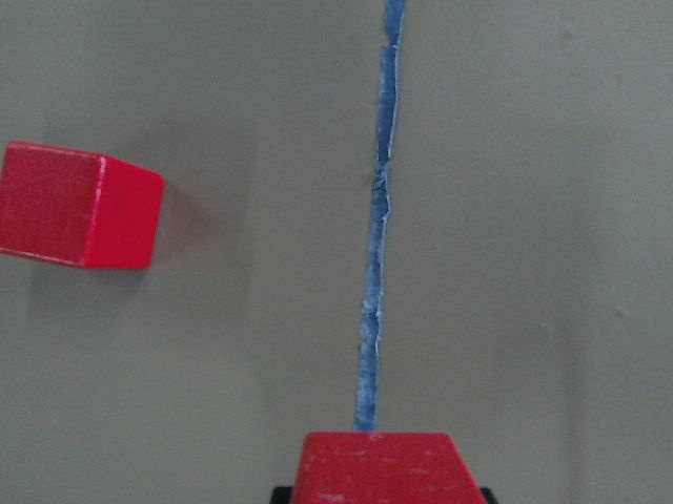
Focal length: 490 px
sensor-to-point (447, 20) distance:
231 millimetres
measured depth of point (381, 397):
229 millimetres
point (568, 482) camera depth:
214 millimetres
Distance (point (381, 397), point (568, 482)):
89 millimetres
